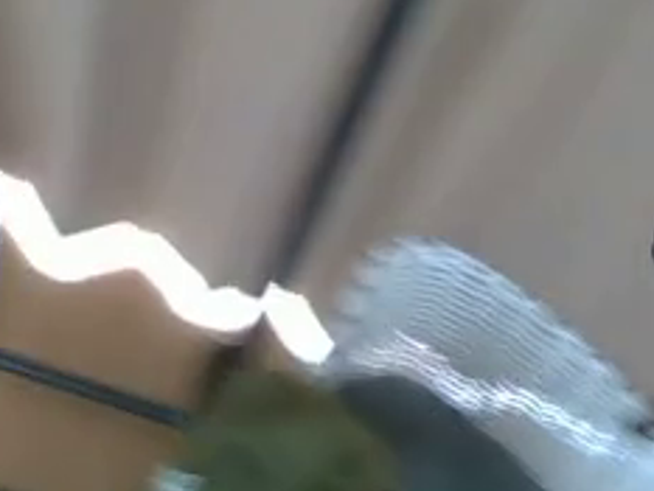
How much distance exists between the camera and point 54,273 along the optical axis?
38.82 inches

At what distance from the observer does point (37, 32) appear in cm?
82.7

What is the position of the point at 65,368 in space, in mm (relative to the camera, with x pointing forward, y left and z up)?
(932, 274, -130)

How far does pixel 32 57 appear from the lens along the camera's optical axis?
0.850m

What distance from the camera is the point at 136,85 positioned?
2.841 ft

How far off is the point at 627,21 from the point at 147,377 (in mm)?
581

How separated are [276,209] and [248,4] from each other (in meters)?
0.267

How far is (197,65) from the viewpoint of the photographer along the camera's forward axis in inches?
33.20

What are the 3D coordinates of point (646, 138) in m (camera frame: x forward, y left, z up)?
(0.865, -0.296, 0.099)

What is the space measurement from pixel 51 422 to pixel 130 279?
0.190 metres

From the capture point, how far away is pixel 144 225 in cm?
103.3

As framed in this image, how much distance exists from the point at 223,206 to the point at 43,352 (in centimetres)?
24.7

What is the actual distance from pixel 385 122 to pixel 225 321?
30.2 centimetres

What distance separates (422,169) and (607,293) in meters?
0.289

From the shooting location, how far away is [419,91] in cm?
84.3

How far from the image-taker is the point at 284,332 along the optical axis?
105.6cm

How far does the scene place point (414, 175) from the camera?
36.65 inches

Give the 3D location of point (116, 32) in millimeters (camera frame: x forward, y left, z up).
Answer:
(818, 193, 194)
